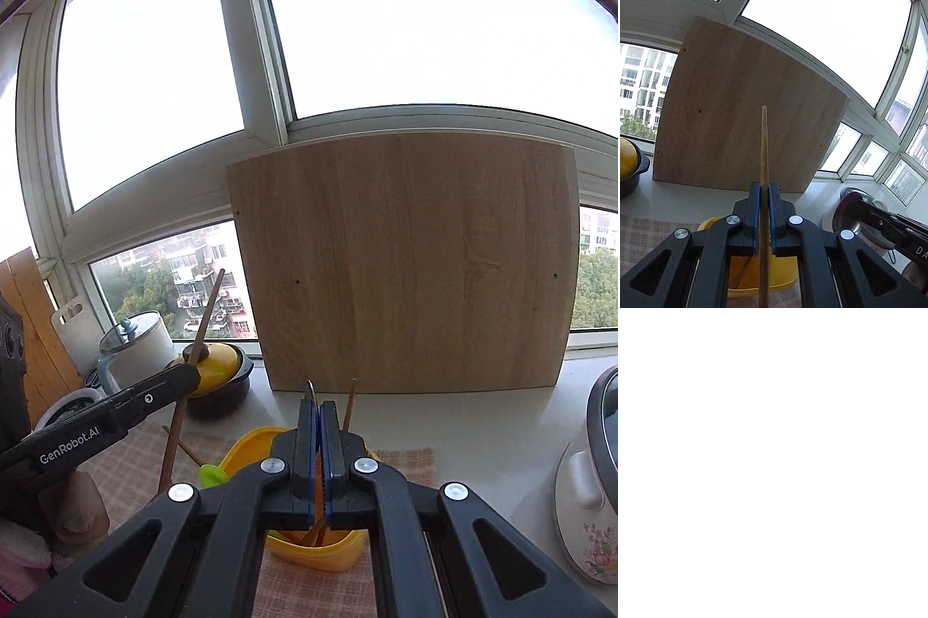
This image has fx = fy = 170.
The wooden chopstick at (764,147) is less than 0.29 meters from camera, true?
yep

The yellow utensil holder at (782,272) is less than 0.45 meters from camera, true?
yep

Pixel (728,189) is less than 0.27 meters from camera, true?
nope

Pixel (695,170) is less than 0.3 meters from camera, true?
nope

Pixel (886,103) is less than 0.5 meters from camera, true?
nope

